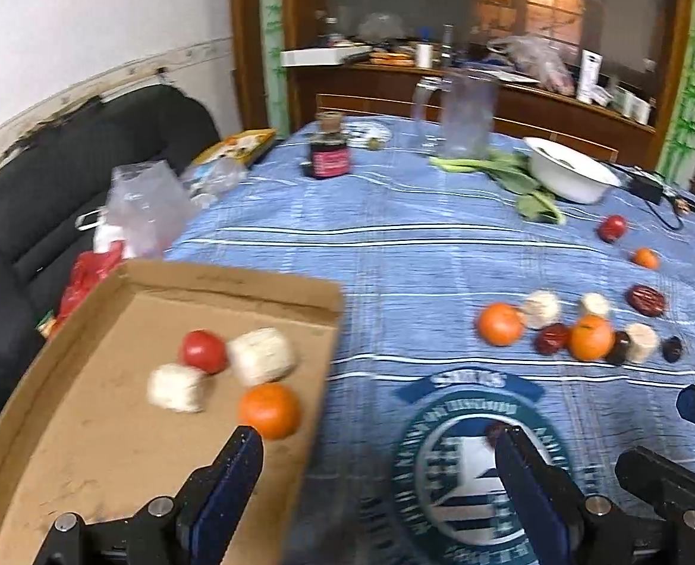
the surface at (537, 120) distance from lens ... 860 mm
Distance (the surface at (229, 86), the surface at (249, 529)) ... 1739 mm
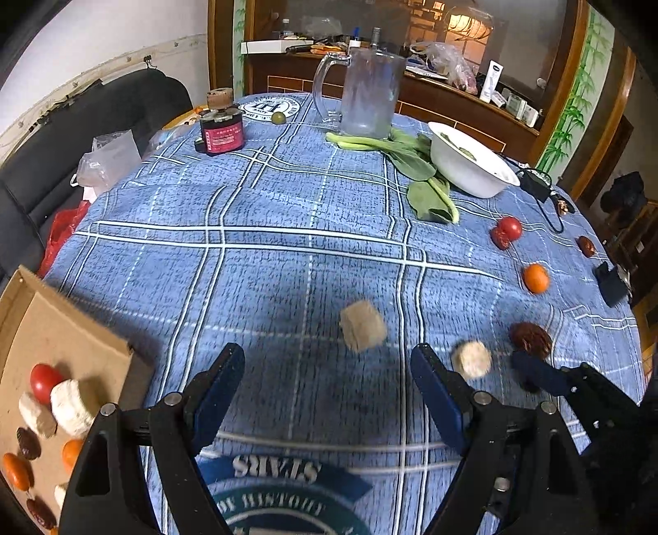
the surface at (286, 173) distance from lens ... 261 mm
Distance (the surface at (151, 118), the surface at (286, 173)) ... 968 mm
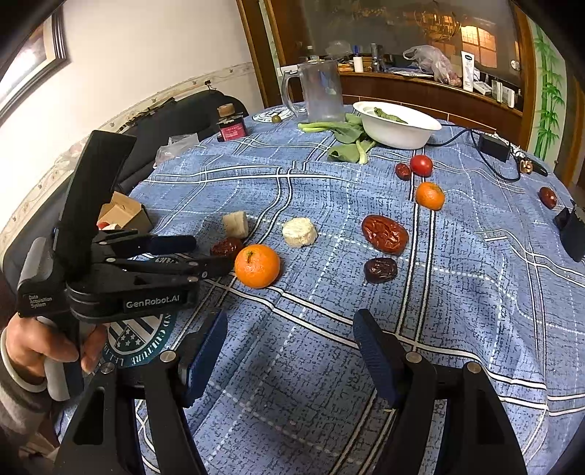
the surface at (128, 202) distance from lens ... 283 mm
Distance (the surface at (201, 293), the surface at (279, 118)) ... 472 mm
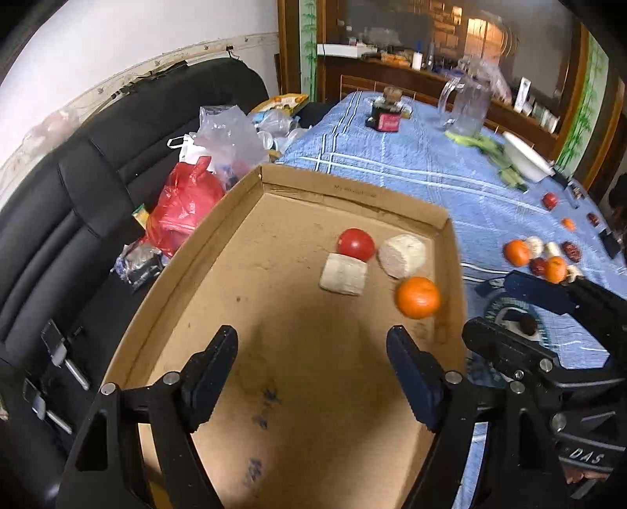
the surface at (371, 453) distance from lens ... 114 mm
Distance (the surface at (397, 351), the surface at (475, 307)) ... 145 mm
